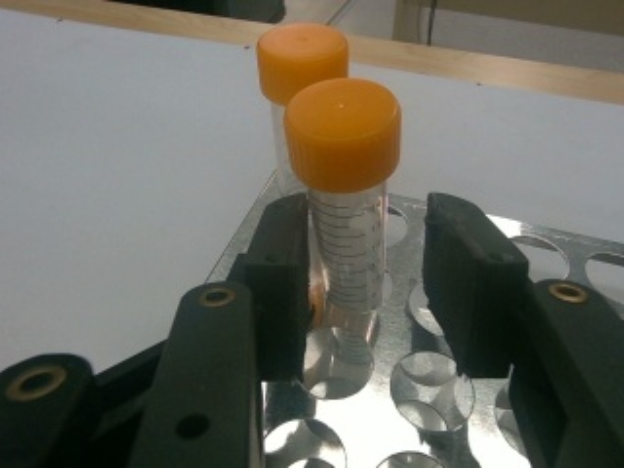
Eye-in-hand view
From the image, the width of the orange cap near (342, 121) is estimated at 2 cm.
